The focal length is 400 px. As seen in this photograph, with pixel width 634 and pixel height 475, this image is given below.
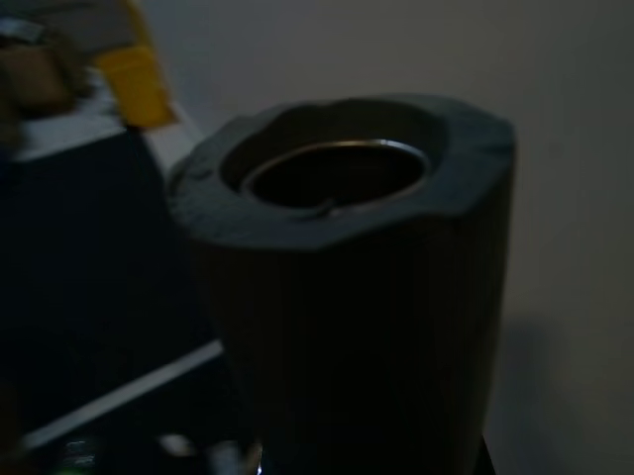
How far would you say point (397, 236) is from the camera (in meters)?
0.063

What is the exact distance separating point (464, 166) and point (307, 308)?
0.136ft

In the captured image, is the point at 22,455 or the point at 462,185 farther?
the point at 22,455

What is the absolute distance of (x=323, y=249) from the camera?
0.204 ft

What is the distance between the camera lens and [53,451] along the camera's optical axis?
73.2 cm

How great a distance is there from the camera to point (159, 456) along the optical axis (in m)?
0.708

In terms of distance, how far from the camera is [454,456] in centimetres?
9.5

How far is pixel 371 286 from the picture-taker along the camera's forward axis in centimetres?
6.7

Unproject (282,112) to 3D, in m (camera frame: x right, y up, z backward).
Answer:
(-0.008, 0.026, -0.087)

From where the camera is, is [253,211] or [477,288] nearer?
[253,211]

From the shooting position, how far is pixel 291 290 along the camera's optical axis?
0.067 metres

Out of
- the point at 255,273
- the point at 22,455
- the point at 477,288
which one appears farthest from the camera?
the point at 22,455

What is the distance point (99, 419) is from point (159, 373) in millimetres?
128

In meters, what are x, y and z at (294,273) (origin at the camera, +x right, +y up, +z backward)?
(-0.004, -0.006, -0.065)

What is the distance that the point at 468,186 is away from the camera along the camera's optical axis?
0.074 m

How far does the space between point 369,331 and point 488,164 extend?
0.138 feet

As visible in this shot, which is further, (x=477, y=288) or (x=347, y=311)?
(x=477, y=288)

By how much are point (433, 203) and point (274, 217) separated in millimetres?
27

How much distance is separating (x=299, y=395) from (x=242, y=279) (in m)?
0.029

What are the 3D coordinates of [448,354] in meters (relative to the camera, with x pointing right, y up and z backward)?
(0.026, -0.024, -0.080)

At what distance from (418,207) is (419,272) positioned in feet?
0.036

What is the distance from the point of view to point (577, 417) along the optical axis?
15.18 inches

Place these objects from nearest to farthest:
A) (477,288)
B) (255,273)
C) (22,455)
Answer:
(255,273)
(477,288)
(22,455)
